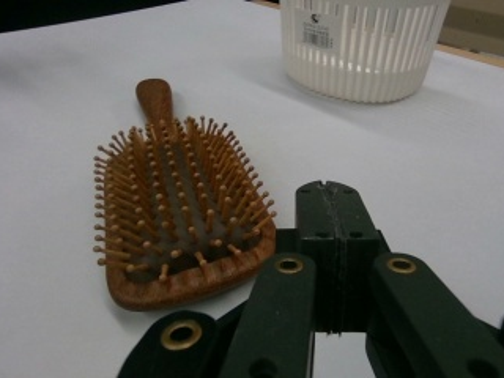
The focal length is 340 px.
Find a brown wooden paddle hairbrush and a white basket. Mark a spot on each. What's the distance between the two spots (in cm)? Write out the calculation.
Brown wooden paddle hairbrush: pixel (189, 238), depth ≈ 15.7 cm
White basket: pixel (358, 43), depth ≈ 27.7 cm
Offset across the image ≈ 17.3 cm
Depth offset = 27.7 - 15.7 = 12.0 cm
Total distance = sqrt(offset across the image^2 + depth offset^2) = sqrt(17.3^2 + 12.0^2) = 21.1 cm
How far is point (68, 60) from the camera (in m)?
0.384
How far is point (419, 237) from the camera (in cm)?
19.2
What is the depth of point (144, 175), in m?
0.189
